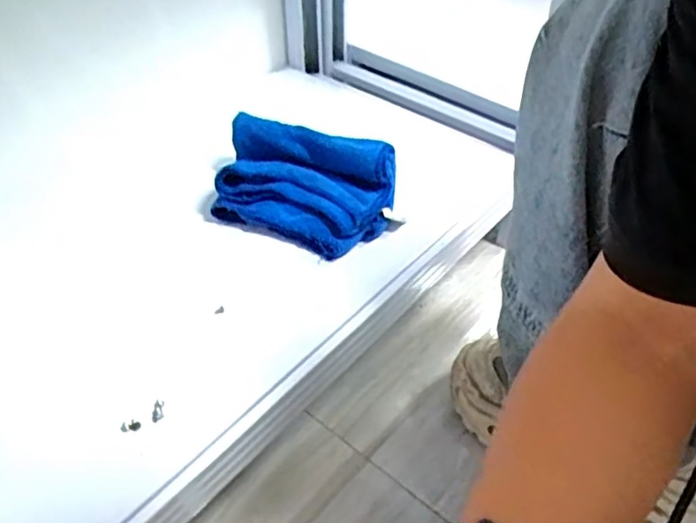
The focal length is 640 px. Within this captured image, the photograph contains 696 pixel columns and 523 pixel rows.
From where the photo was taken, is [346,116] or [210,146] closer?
[346,116]

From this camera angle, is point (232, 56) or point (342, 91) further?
point (232, 56)

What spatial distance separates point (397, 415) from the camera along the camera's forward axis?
2.138 ft

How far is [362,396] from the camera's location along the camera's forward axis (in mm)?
674

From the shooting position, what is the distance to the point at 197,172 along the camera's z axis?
1311mm

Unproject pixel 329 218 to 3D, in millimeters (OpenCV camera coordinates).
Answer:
(-18, -42, 625)

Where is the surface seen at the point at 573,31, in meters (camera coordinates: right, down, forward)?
(0.130, -0.132, 0.365)

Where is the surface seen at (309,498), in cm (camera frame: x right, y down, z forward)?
(-3.6, 22.1, 59.3)

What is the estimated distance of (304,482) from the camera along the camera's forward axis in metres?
0.603

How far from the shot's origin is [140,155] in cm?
116.5

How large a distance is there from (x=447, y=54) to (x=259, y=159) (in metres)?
0.756

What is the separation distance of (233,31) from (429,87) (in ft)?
1.111

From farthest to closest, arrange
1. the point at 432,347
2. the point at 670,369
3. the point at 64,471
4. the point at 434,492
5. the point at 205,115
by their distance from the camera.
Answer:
the point at 205,115, the point at 64,471, the point at 432,347, the point at 434,492, the point at 670,369

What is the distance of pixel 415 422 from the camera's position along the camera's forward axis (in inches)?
25.60

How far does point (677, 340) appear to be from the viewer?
302 millimetres

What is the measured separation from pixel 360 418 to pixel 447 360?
0.131m

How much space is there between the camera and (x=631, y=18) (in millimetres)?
327

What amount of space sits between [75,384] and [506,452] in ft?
2.492

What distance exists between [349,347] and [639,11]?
1.169 ft

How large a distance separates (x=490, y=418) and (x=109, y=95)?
75.7 centimetres

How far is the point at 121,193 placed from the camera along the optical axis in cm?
121.5

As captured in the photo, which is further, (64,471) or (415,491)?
(64,471)

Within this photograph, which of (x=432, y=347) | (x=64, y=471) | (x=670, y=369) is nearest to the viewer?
(x=670, y=369)
